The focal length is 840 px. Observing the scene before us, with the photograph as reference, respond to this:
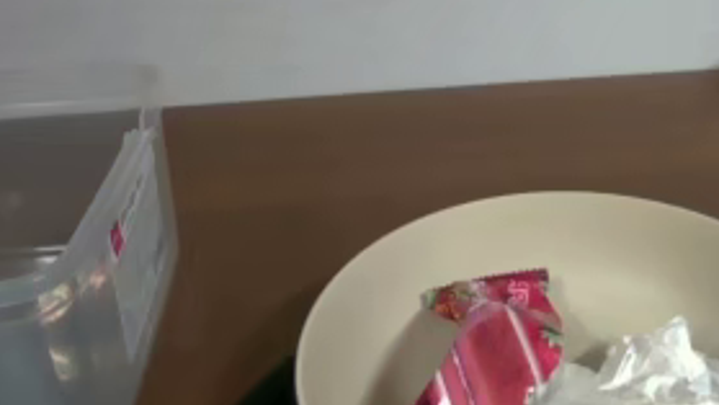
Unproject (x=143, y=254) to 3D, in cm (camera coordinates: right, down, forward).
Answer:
(-8.9, 2.2, 37.0)

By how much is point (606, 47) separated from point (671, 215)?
0.291 metres

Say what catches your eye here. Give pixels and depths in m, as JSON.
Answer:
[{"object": "red wrapper", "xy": [485, 367], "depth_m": 0.290}, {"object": "big cream bowl", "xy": [697, 292], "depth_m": 0.346}]

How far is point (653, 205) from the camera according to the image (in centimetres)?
36.1

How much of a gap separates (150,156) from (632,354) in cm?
22.3

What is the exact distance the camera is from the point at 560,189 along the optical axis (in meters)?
0.491

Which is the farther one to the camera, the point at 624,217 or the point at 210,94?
the point at 210,94

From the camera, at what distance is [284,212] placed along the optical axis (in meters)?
0.495

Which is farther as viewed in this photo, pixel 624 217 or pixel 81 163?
pixel 81 163

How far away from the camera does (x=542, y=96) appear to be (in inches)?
23.92

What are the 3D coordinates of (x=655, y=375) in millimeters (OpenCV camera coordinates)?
(106, 62, 287)

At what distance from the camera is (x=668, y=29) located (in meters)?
0.609

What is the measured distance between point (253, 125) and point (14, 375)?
0.327 metres

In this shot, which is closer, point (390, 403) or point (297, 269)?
point (390, 403)

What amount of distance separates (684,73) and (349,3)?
0.859ft

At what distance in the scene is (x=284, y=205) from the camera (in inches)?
19.71

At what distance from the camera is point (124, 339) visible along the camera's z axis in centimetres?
34.3

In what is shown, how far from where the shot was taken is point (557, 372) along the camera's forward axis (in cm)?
29.7
